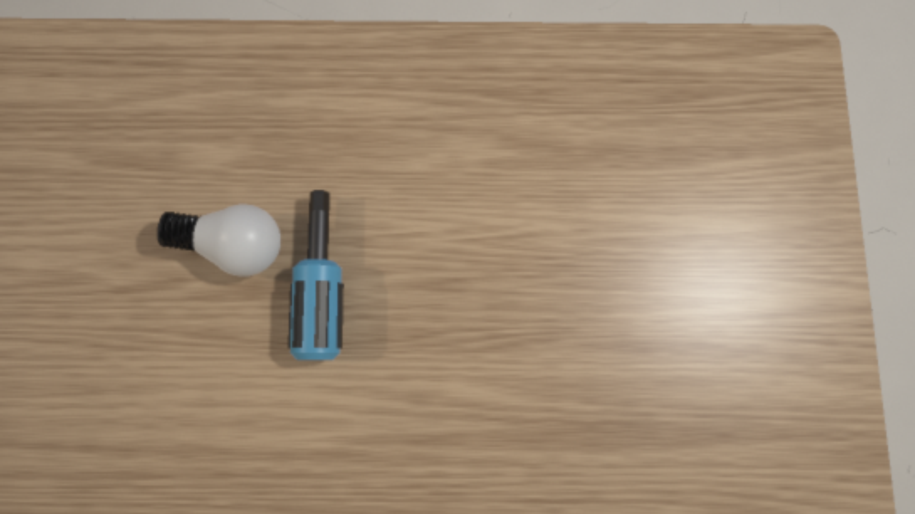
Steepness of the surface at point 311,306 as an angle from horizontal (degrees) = 8
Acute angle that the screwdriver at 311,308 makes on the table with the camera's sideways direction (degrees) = 90
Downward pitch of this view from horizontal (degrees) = 80
